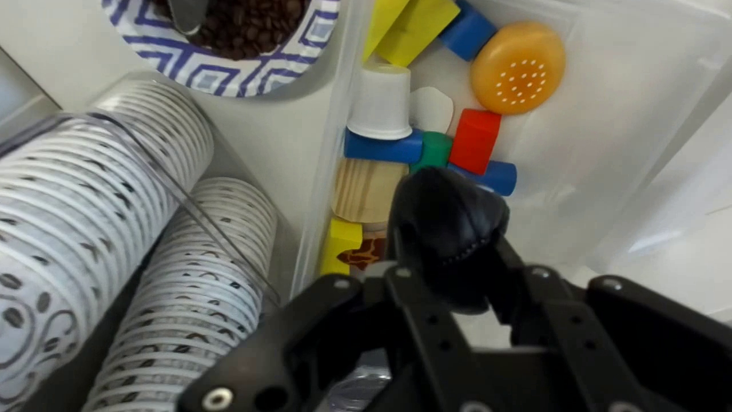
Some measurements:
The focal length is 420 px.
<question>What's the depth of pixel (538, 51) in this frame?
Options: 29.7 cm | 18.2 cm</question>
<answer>29.7 cm</answer>
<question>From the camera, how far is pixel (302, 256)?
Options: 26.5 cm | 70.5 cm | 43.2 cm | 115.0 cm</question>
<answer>43.2 cm</answer>
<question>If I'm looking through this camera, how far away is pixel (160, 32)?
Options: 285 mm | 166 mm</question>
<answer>285 mm</answer>
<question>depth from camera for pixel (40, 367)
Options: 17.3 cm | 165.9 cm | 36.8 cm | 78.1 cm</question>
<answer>17.3 cm</answer>
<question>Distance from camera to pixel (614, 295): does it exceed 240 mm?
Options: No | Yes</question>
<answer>No</answer>
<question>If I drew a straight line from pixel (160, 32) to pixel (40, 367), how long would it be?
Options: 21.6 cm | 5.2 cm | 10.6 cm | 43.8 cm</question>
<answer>21.6 cm</answer>
